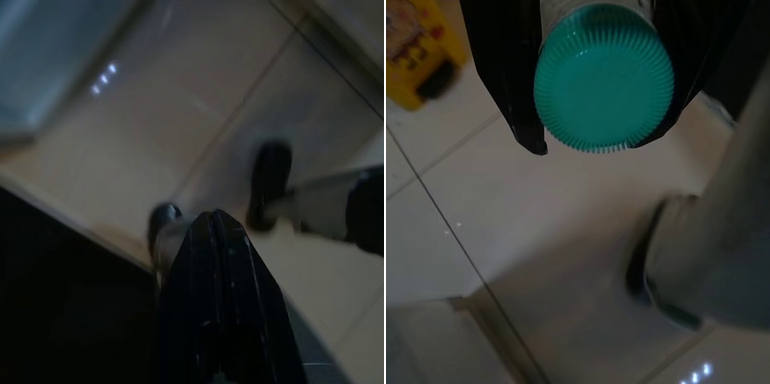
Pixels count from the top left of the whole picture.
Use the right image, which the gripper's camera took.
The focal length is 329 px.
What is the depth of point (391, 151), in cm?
65.3
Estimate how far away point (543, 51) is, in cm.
6.4
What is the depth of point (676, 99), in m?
0.082
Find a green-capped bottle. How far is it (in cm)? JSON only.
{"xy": [605, 76], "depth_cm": 6.5}
